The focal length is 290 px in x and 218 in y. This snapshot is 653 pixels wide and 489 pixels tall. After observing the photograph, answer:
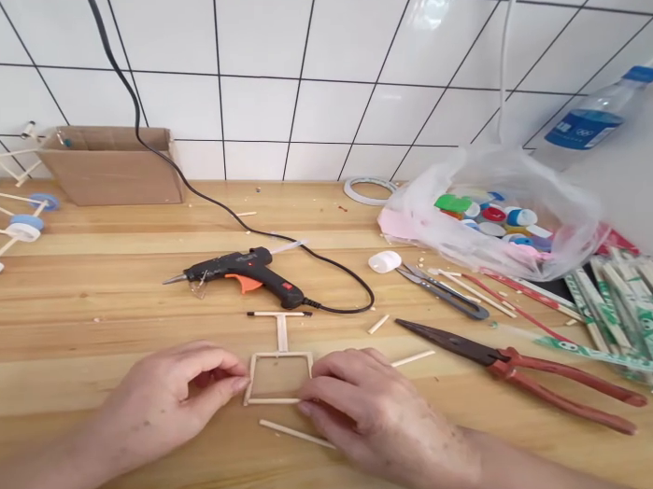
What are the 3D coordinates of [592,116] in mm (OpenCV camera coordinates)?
(335, -216, 470)

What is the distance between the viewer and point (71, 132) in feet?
1.137

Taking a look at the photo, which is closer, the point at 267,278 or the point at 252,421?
the point at 252,421

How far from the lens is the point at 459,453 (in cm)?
18.3

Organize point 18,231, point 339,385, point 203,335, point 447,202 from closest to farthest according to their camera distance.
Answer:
point 339,385, point 203,335, point 18,231, point 447,202

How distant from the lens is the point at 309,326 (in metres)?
0.292

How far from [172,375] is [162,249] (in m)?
0.231

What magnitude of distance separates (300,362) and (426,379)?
11.8 cm

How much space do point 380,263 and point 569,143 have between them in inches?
14.24

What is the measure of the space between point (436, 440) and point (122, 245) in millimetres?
389

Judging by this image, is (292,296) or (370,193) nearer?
(292,296)

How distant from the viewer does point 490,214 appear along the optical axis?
504mm

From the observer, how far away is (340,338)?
289mm

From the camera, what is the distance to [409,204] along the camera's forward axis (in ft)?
1.343

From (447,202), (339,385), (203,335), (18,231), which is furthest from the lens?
(447,202)

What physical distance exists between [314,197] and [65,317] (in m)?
0.385

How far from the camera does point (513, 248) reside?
0.390 metres

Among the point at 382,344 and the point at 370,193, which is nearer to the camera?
the point at 382,344

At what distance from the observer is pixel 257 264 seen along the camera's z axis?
1.036 feet

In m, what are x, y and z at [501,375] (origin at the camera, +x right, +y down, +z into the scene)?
(0.155, 0.158, 0.285)

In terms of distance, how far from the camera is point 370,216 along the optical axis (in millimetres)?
466

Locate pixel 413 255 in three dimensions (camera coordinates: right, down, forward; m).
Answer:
(0.110, 0.021, 0.413)

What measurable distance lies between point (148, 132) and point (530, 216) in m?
0.557
